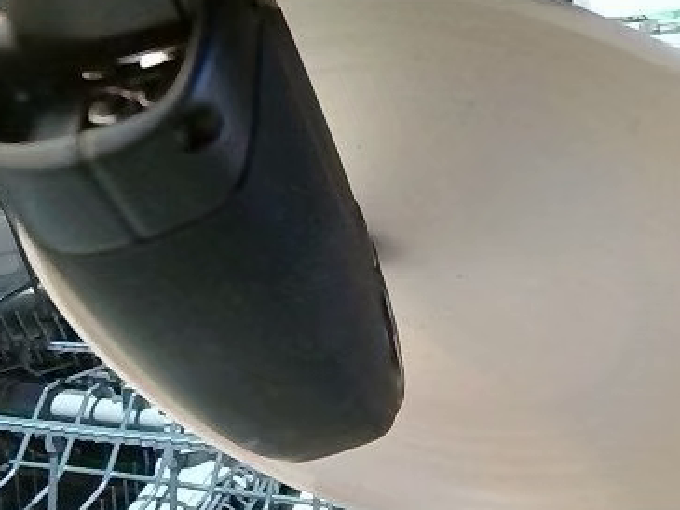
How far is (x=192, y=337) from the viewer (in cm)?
7.5

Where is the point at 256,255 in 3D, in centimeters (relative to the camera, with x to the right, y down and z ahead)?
(-1.0, 0.0, 6.9)

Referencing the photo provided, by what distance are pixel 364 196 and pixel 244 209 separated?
0.171 ft

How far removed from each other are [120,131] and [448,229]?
0.079 meters

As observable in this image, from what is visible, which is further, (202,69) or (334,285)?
(334,285)

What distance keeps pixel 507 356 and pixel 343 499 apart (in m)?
0.071

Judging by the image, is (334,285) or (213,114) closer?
(213,114)

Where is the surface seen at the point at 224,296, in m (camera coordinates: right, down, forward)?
(-0.014, 0.005, 0.071)

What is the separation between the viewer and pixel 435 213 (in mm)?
118

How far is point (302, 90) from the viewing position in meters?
0.068

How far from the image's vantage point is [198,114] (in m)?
0.056

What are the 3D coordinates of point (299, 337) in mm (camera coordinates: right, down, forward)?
(-6, 11, 79)

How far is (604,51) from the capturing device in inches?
2.75

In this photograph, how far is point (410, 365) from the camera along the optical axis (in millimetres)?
162

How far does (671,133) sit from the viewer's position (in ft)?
0.259

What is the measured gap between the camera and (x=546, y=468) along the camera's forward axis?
164 mm

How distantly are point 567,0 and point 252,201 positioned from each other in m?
0.045

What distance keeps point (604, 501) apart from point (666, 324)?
0.212 ft

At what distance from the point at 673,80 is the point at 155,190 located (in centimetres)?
6.6

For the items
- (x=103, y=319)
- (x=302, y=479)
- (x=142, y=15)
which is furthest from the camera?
(x=302, y=479)

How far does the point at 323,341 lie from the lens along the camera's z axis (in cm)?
8.2

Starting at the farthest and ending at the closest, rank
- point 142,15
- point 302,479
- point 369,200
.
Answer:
point 302,479, point 369,200, point 142,15
